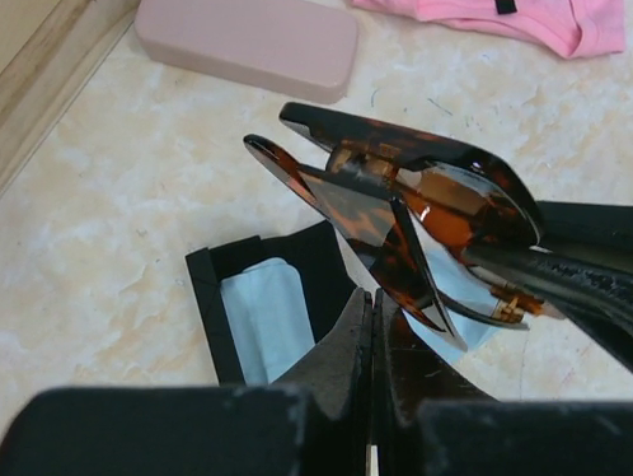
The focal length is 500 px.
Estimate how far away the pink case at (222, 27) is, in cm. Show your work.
Real size ≈ 16.4 cm
Endpoints: (138, 6), (352, 61)
Size in pixels = √((352 − 138)² + (61 − 6)²) = 221 px
Depth = focal length × real size ÷ size in pixels = 500 × 16.4 ÷ 221 = 37.1 cm
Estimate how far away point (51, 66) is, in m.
0.334
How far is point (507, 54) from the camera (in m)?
0.432
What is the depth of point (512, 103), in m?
0.422
